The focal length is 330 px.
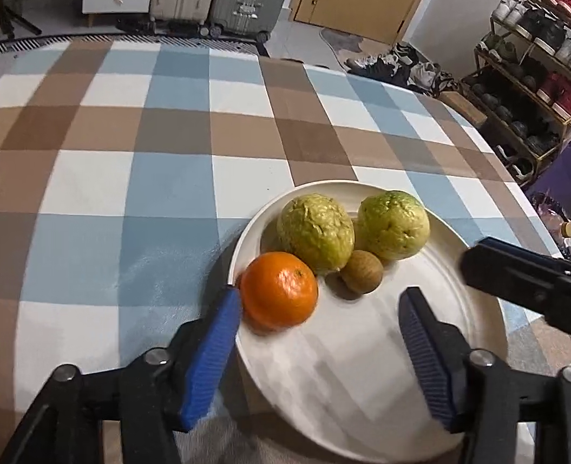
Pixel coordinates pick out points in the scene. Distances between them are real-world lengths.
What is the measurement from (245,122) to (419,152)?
0.679 feet

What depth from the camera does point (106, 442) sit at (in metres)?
0.12

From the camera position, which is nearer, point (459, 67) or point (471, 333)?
point (471, 333)

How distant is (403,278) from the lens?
0.24 meters

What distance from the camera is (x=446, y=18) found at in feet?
6.44

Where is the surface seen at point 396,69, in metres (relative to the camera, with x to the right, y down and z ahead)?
(0.628, -0.930, 1.673)

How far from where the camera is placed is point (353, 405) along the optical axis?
171 millimetres

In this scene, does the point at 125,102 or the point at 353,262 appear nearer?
the point at 353,262

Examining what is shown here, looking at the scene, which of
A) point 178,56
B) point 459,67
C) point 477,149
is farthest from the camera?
point 459,67

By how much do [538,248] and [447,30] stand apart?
2451 mm

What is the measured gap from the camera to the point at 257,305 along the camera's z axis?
0.17 m

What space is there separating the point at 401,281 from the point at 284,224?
0.327 ft

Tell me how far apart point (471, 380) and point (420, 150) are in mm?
351

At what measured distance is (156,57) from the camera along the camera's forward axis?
336mm

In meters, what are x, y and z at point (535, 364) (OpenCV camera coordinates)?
(0.221, 0.127, 0.221)

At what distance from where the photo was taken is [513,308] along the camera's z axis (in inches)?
10.06

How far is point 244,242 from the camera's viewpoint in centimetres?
19.8

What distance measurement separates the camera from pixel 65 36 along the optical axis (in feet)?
3.84

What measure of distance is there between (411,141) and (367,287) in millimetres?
244

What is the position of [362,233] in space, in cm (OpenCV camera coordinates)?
(5.6, 0.1, 23.6)

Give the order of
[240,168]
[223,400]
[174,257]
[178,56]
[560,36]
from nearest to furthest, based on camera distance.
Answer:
[223,400] < [174,257] < [240,168] < [178,56] < [560,36]

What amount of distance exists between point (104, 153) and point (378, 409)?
26.6cm

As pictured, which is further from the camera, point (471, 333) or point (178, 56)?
point (178, 56)
